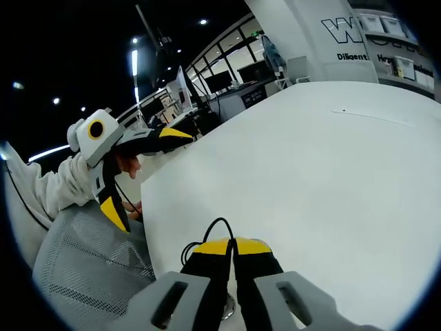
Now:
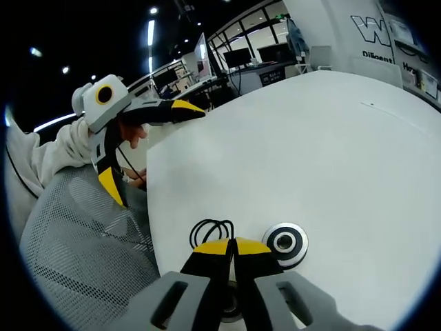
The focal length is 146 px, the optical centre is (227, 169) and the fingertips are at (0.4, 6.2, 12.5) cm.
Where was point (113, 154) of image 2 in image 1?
[112, 185]
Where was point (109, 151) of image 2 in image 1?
[108, 182]
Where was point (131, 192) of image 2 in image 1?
[131, 223]
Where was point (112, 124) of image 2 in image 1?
[108, 157]
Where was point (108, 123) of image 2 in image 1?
[104, 156]
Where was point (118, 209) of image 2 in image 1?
[119, 241]
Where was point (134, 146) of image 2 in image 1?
[132, 176]
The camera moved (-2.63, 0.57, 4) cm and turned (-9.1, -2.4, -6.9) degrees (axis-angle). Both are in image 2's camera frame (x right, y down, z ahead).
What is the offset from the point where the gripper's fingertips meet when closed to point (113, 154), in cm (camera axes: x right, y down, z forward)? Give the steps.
Same point in image 1: (112, 185)
Lens distortion: too large to triangulate
Depth by eye ≈ 15.0 cm
Right of the camera ≈ -15.1 cm
Down from the camera ≈ -2.0 cm
Offset = (right, down, depth) - fingertips = (-15.1, -2.0, 15.0) - (0.4, 6.2, 12.5) = (-15.5, -8.2, 2.5) cm
Between the fingers? no
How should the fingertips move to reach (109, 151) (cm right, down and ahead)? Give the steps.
Same point in image 1: (108, 182)
Lens distortion: too large to triangulate
Depth by eye ≈ 14.5 cm
Right of the camera ≈ -15.4 cm
Down from the camera ≈ -2.4 cm
Offset = (right, down, depth) - fingertips = (-15.4, -2.4, 14.5) - (0.4, 6.2, 12.5) = (-15.8, -8.6, 2.0) cm
Between the fingers? no
